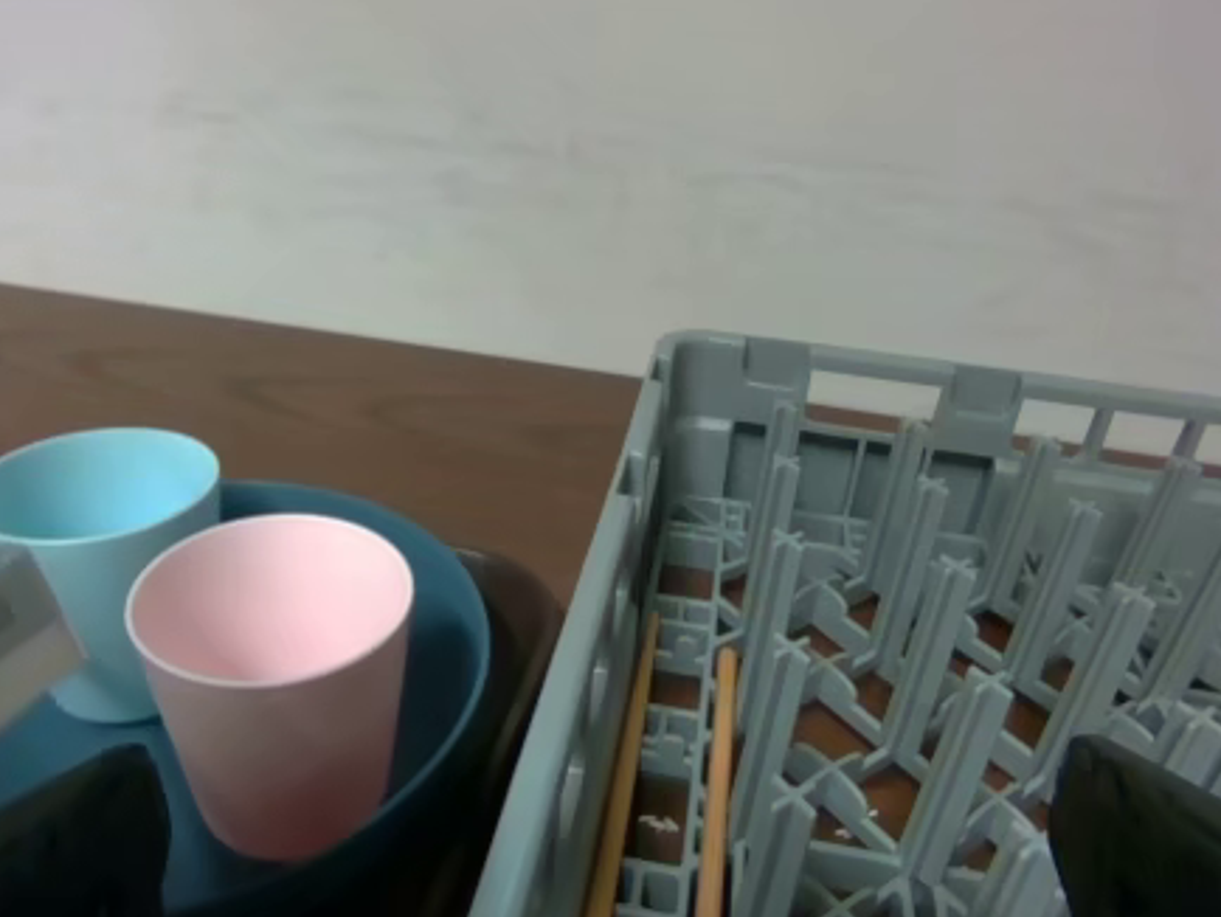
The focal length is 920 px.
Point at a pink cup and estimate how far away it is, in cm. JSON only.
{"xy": [268, 606], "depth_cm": 30.3}
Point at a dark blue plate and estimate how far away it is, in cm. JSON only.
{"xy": [43, 738], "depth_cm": 30.7}
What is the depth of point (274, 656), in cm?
30.4
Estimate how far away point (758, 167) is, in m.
0.556
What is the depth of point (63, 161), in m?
0.650
